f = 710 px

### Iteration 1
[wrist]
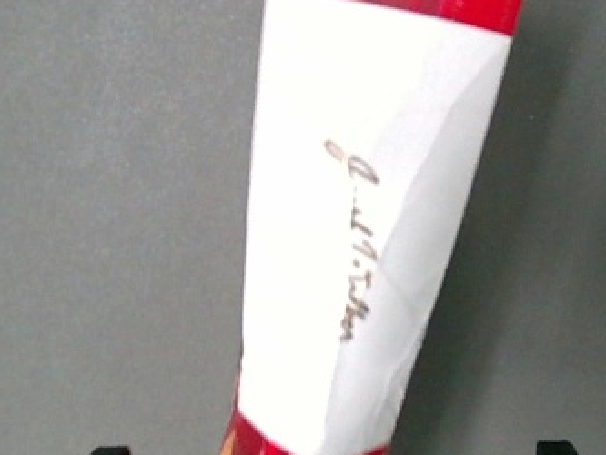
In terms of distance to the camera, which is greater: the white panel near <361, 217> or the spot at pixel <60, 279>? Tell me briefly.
the spot at pixel <60, 279>
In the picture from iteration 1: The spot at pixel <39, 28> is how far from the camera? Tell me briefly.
Estimated at 21.7 centimeters.

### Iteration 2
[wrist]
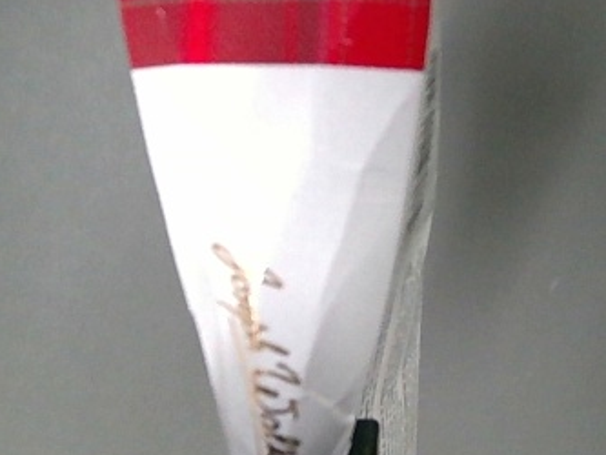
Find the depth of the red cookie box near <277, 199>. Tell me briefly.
I'd say 11.8 centimeters.
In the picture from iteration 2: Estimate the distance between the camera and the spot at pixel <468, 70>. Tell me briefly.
Looks like 49.0 centimeters.
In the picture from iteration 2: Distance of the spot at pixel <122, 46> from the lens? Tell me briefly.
Roughly 50.7 centimeters from the viewpoint.

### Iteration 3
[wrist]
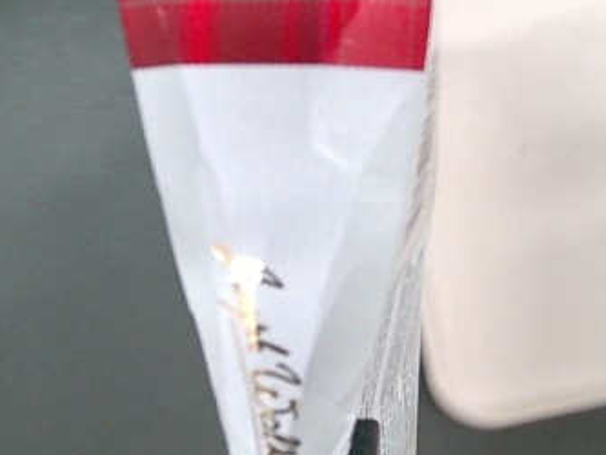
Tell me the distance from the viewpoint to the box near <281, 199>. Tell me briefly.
About 12.2 centimeters.
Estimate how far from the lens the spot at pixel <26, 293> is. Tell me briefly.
Its depth is about 37.4 centimeters.

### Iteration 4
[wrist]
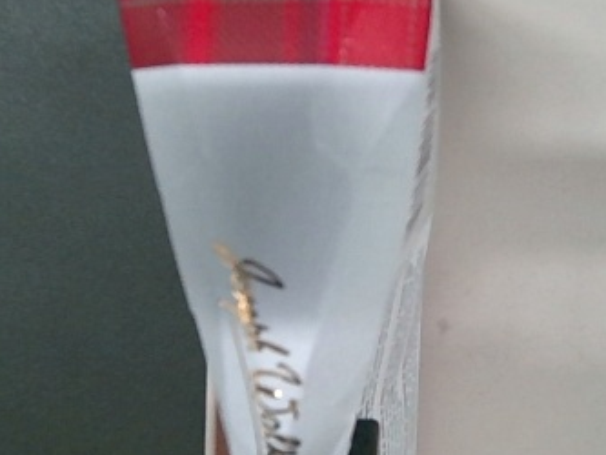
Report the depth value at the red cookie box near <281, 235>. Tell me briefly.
Roughly 10.4 centimeters from the viewpoint.
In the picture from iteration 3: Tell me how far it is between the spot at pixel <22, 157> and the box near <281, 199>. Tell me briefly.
approx 27.4 centimeters
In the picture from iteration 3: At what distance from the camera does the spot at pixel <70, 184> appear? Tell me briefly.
Its depth is about 36.2 centimeters.
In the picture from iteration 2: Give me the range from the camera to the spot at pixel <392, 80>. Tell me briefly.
The camera is 11.2 centimeters from the spot at pixel <392, 80>.
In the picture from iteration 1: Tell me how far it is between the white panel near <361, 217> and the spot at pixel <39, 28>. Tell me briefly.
I get 14.9 centimeters.
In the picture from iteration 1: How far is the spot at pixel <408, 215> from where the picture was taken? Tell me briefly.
Estimated at 11.0 centimeters.
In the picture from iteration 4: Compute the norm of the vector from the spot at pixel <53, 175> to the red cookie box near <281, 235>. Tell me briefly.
Estimated: 12.4 centimeters.
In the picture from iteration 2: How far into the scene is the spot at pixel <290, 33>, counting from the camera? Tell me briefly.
The camera is 10.7 centimeters from the spot at pixel <290, 33>.
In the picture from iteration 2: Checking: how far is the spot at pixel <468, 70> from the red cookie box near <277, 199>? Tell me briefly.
Roughly 40.6 centimeters.
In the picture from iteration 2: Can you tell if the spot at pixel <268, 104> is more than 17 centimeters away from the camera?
no
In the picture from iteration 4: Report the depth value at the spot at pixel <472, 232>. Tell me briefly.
I'd say 20.8 centimeters.
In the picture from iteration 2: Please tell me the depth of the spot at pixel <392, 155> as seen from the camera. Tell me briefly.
Estimated at 11.7 centimeters.
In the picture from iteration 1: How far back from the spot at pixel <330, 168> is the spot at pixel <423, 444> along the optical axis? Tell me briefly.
It's 12.9 centimeters deeper.
